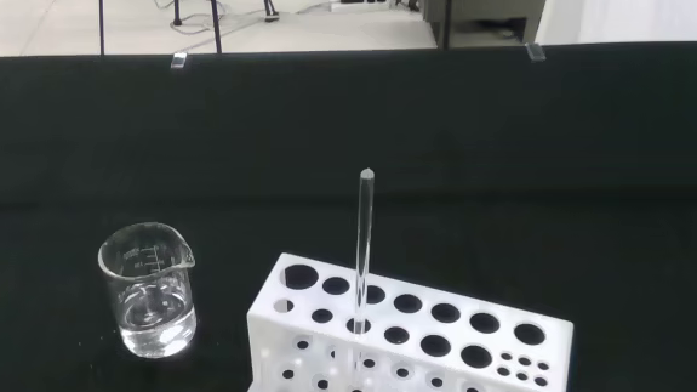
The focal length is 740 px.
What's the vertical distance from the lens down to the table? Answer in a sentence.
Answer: The lens's height over the table is 19.7 inches.
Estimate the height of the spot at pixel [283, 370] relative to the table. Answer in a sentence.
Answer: Measured up from the table, the spot at pixel [283, 370] is at 1.7 inches.
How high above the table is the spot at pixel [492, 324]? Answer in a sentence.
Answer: Measured up from the table, the spot at pixel [492, 324] is at 3.1 inches.
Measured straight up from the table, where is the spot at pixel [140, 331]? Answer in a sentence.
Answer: The spot at pixel [140, 331] is 1.4 inches above the table.
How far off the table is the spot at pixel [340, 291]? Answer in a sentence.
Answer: Relative to the table, the height of the spot at pixel [340, 291] is 2.9 inches.
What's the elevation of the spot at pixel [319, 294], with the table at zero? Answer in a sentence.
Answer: Measured up from the table, the spot at pixel [319, 294] is at 3.5 inches.
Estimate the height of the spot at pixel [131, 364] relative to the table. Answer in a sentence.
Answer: Relative to the table, the height of the spot at pixel [131, 364] is 0.0 inches.
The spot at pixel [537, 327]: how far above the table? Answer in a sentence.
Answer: Measured up from the table, the spot at pixel [537, 327] is at 3.4 inches.
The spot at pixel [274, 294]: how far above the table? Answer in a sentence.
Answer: Relative to the table, the height of the spot at pixel [274, 294] is 3.5 inches.
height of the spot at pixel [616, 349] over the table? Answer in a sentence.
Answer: Measured up from the table, the spot at pixel [616, 349] is at 0.0 inches.
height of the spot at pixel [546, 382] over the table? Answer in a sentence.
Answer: The spot at pixel [546, 382] is 3.5 inches above the table.
